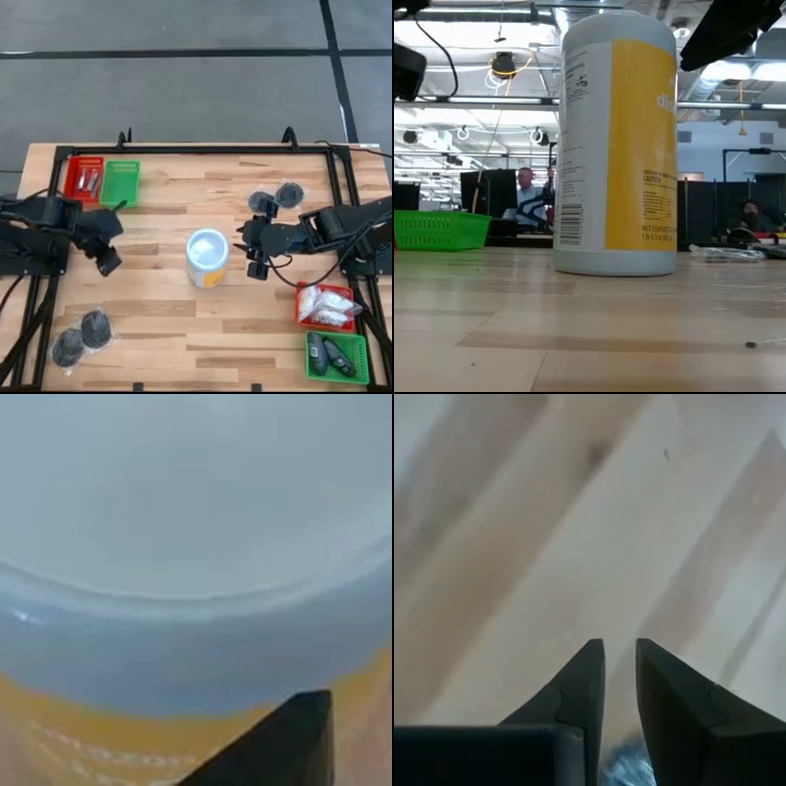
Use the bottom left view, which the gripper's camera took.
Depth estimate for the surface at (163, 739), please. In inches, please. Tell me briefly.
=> Measured from the camera, the surface at (163, 739) is 5.4 in away.
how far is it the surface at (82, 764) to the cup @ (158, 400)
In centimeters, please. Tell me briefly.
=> Straight-line distance, the surface at (82, 764) to the cup @ (158, 400): 7.2 cm.
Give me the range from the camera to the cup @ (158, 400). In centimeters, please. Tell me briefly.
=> The range from the camera to the cup @ (158, 400) is 12.5 cm.
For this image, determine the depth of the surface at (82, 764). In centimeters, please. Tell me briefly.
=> The surface at (82, 764) has a depth from the camera of 16.1 cm.
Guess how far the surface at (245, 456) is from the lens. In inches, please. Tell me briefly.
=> Seen from the camera, the surface at (245, 456) lies at a depth of 4.7 in.
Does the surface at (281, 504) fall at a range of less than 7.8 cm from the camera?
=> nope
